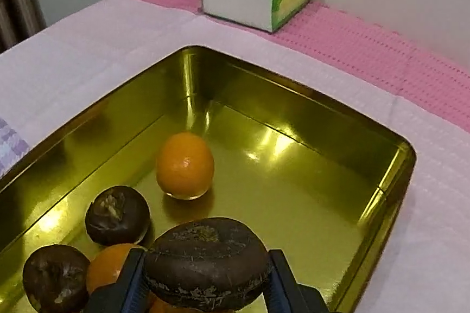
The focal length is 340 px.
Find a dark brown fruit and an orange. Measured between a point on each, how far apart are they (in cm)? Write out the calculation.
Dark brown fruit: at (208, 263), depth: about 9.7 cm
Orange: at (184, 163), depth: about 18.5 cm
Offset in the image plane: about 3.4 cm
Depth offset = 18.5 - 9.7 = 8.8 cm
Distance = sqrt(offset in the image plane^2 + depth offset^2) = sqrt(3.4^2 + 8.8^2) = 9.4 cm
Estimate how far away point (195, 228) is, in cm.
11.4
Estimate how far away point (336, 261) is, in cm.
17.6
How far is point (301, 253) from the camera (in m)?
0.18
